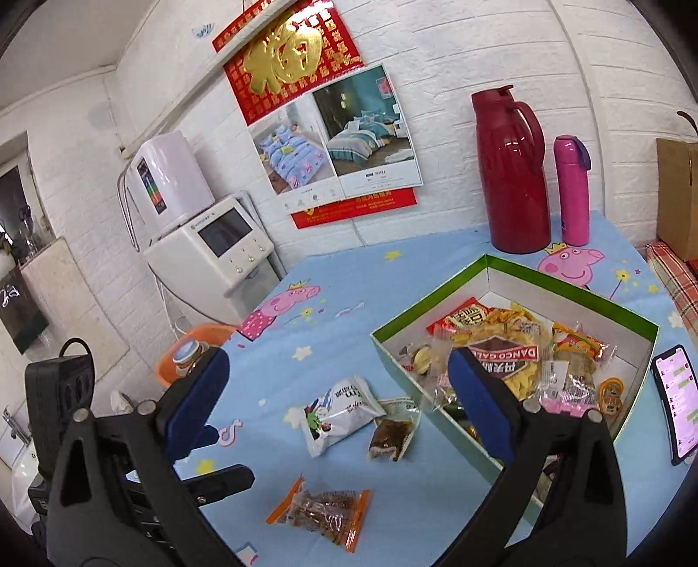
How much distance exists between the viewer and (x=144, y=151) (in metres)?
0.55

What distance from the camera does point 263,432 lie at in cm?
30.5

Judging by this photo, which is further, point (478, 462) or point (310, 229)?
point (310, 229)

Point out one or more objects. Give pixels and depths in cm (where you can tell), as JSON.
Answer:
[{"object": "green box", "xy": [515, 279], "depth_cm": 30.0}, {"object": "red thermos jug", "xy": [513, 170], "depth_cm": 35.2}, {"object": "lit phone", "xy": [675, 405]}]

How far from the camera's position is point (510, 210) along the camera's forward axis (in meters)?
0.39

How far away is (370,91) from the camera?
457 mm

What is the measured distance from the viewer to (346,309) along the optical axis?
0.49m

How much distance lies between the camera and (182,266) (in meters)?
0.72

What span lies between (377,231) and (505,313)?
17.59 inches

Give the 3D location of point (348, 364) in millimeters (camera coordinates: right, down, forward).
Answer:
(17, 128, 366)

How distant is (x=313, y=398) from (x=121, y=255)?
96.4cm

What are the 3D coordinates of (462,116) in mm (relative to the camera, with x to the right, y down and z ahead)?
(254, -318, 430)

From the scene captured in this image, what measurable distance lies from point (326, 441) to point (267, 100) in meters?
0.71

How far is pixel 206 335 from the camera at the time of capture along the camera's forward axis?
802 millimetres

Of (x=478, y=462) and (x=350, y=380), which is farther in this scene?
(x=350, y=380)

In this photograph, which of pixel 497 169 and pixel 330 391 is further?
pixel 497 169

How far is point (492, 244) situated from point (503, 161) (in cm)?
17.6

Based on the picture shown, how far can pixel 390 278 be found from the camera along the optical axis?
0.52 meters
